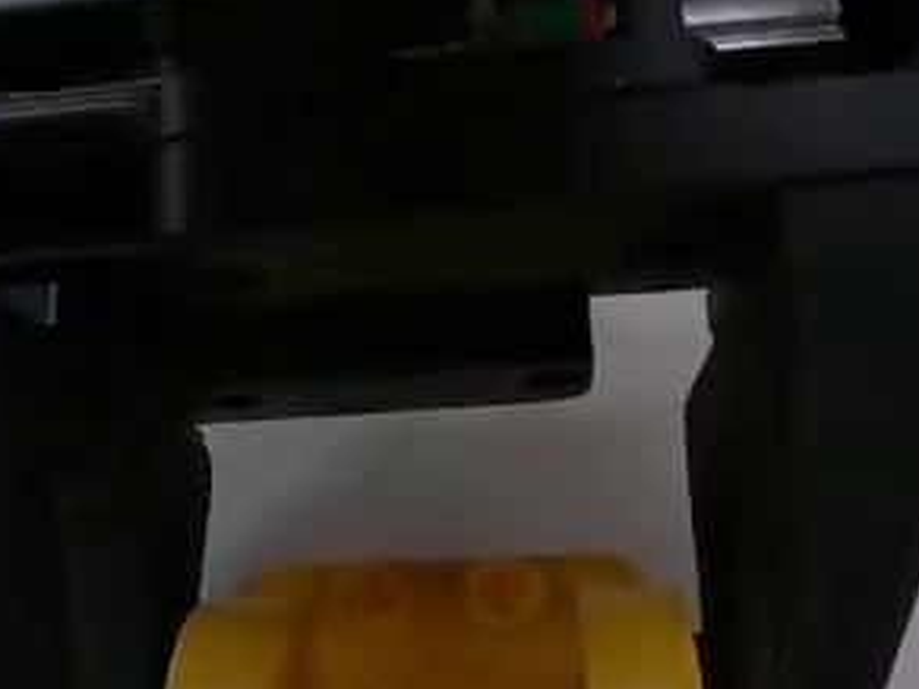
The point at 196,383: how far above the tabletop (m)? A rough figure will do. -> 0.04
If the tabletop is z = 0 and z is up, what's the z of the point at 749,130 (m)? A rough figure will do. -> 0.08
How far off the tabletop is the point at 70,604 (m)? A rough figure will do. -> 0.05
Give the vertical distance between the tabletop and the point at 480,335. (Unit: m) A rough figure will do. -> 0.04
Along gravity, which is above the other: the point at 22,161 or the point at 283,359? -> point at 22,161
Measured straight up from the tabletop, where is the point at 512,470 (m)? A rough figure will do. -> 0.00
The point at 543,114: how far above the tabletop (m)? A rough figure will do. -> 0.08
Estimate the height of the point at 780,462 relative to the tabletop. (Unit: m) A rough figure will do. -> 0.06
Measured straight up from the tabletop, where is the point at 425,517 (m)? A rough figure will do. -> 0.00
